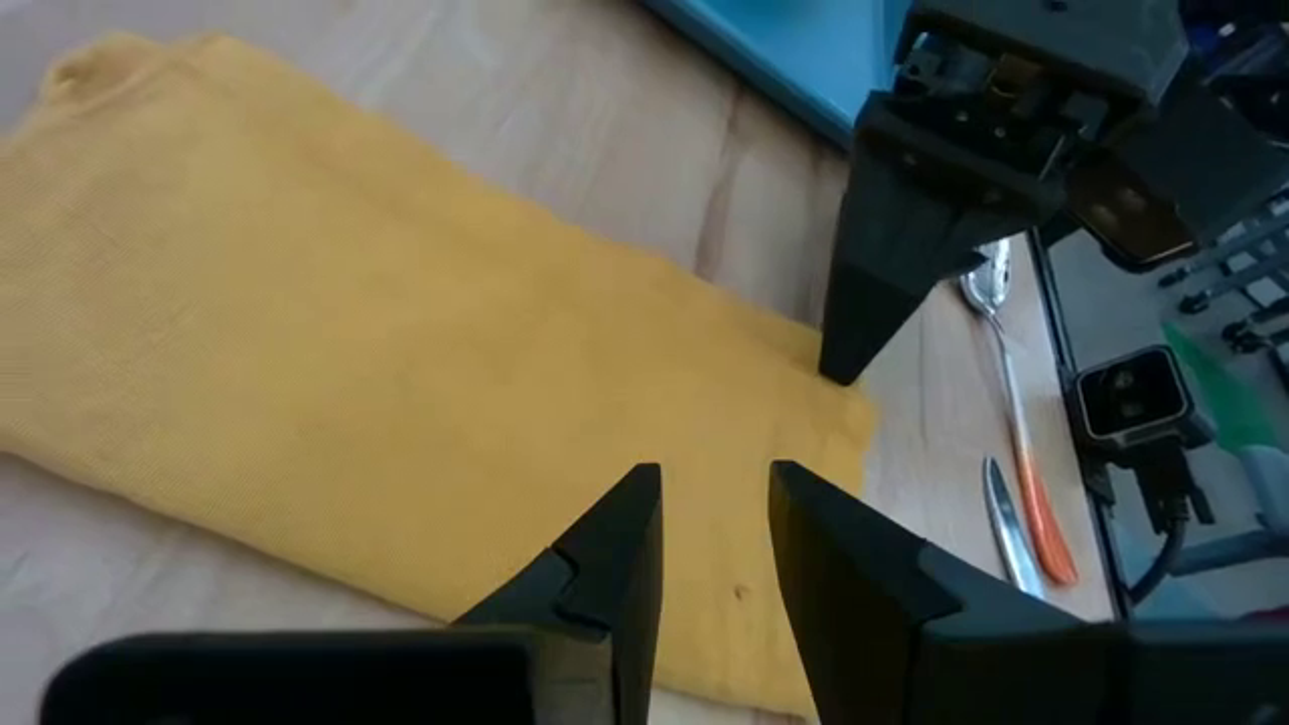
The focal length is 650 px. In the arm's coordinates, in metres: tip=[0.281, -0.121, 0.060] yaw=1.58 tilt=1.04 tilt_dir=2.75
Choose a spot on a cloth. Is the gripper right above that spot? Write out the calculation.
Cloth: pixel (337, 359)
Spot straight below the gripper: (542, 572)
Gap right in the picture ≈ -0.056 m
Gap up in the picture ≈ 0.042 m
Picture right, in the arm's axes = (cos(yaw), sin(yaw)) = (cos(1.58), sin(1.58)) = (-0.009, 1.000)
Picture up, in the arm's axes = (-sin(yaw), cos(yaw)) = (-1.000, -0.009)
Move = gap right × picture right + gap up × picture up = -0.056 × (-0.009, 1.000) + 0.042 × (-1.000, -0.009) = (-0.041, -0.056) m
New position = tip + move = (0.281, -0.121) + (-0.041, -0.056) = (0.240, -0.177) m
Length of the move = √((-0.041)² + (-0.056)²) = 0.069 m
Lined up (within 0.02 m)? 0.069 ≥ 0.02, so no
